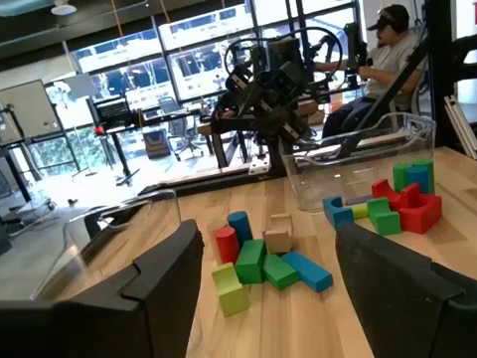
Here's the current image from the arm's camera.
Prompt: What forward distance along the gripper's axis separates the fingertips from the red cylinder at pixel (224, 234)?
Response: about 0.283 m

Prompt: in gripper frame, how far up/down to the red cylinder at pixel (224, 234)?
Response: down by 0.155 m

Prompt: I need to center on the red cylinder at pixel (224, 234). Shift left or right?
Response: left

